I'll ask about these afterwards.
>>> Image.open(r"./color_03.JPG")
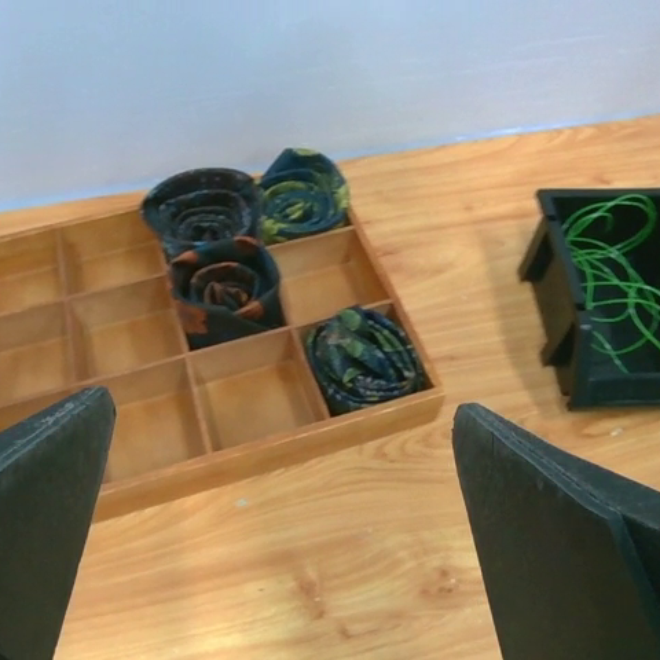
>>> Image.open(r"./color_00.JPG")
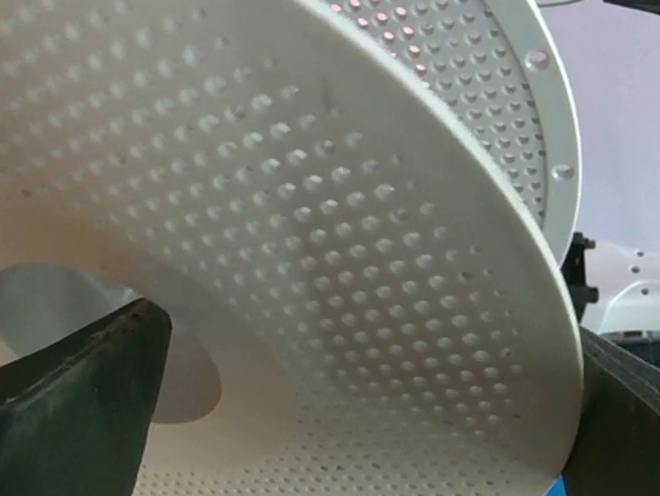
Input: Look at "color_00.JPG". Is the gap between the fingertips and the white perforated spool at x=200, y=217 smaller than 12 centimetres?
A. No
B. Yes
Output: B
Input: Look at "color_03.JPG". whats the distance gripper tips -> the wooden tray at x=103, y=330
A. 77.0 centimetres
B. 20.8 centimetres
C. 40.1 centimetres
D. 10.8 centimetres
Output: C
